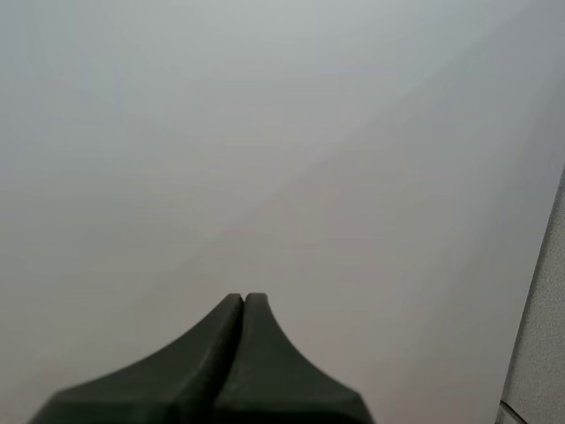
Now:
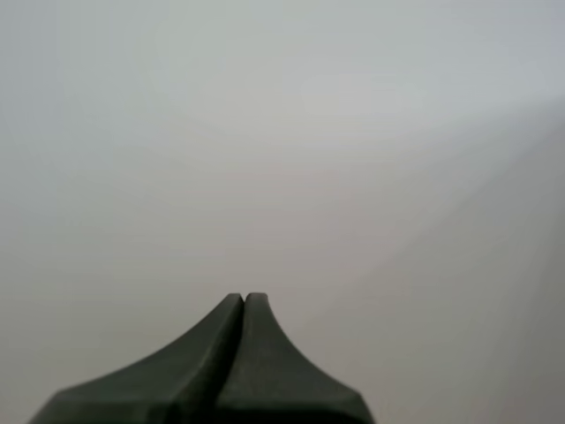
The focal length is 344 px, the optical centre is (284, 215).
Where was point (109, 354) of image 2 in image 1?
[4, 249]
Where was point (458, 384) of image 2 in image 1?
[417, 274]
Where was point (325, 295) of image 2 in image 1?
[279, 176]
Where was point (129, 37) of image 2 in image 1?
out of view
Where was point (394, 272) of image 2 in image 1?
[363, 150]
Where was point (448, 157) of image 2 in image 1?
[446, 0]
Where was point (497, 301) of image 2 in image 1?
[472, 187]
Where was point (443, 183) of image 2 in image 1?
[435, 36]
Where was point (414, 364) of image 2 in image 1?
[375, 254]
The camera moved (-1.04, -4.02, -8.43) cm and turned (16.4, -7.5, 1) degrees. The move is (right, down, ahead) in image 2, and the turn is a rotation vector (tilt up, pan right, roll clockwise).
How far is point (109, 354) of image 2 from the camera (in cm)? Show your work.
In image 1: (4, 249)
Lens distortion: small
Corrected for the turn = (4, 249) rotated by (-16.4, 7.5, -1) degrees = (57, 351)
Disparity in x = 57 − 109 = -52 px
Pixels from centre = 57 − 284 = -227 px
Depth = (focal length × move right − pixels from centre × move ahead) ÷ disparity = (344 × (-1.04) − (-227) × (-8.43)) ÷ (-52) = (-357.76 − 1913.61) ÷ (-52) = -2271.37 ÷ (-52) = 43.7 cm
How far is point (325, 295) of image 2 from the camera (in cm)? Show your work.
In image 1: (279, 176)
Lens distortion: small
Corrected for the turn = (279, 176) rotated by (-16.4, 7.5, -1) degrees = (325, 275)
Disparity in y = 275 − 295 = -20 px
Pixels from centre = 275 − 215 = 60 px
Depth = (focal length × move down − pixels from centre × move ahead) ÷ disparity = (344 × (-4.02) − 60 × (-8.43)) ÷ (-20) = (-1382.88 − (-505.8)) ÷ (-20) = -877.08 ÷ (-20) = 43.9 cm
